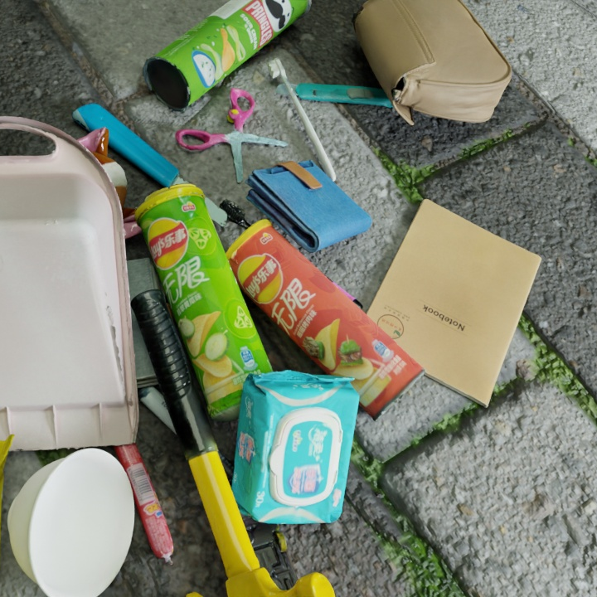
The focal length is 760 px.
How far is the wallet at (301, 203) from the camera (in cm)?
79.5
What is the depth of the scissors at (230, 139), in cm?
87.5
